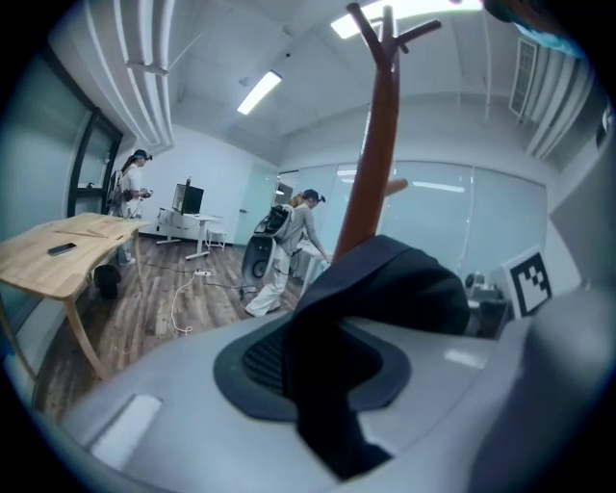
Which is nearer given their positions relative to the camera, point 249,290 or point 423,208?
point 423,208

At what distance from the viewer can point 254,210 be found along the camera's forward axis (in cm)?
391.6

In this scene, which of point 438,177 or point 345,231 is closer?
point 345,231

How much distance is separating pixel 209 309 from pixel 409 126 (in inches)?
155.61

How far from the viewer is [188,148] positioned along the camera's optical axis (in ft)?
7.719

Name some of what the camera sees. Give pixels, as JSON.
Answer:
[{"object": "cloth", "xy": [386, 288]}]

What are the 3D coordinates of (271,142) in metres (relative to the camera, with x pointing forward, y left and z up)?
(3.656, 1.087, 2.933)

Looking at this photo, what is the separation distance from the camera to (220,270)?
7.782 ft

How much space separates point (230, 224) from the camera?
3.573 metres

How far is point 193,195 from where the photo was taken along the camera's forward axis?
7.267 ft

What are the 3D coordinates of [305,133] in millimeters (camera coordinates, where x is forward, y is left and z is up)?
(3496, 105, 3064)

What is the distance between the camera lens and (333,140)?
111.42 inches

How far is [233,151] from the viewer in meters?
3.076

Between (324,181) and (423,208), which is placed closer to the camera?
(423,208)

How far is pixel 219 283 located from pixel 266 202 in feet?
9.223

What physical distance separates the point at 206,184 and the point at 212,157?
671 millimetres

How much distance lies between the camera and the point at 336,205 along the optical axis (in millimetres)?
2636

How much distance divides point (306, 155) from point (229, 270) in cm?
319.4
